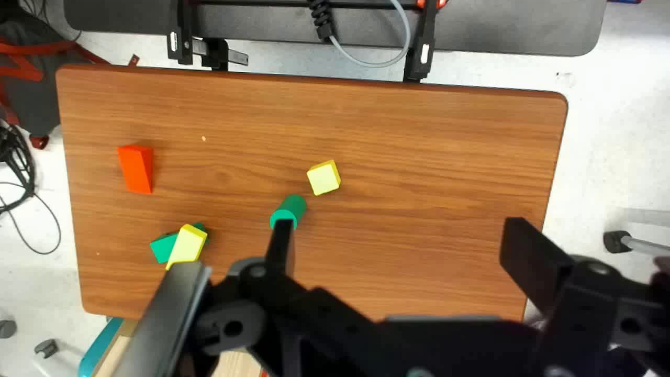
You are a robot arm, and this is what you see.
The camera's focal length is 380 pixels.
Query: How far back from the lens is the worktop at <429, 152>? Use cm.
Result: 43.4 cm
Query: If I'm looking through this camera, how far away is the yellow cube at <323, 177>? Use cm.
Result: 42.7 cm
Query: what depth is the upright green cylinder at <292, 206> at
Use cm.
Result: 42.6 cm
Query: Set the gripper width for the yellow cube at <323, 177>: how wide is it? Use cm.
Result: 3.5 cm
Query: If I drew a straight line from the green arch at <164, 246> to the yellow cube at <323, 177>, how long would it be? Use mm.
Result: 225 mm
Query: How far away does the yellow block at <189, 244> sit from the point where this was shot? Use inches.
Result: 18.1 in
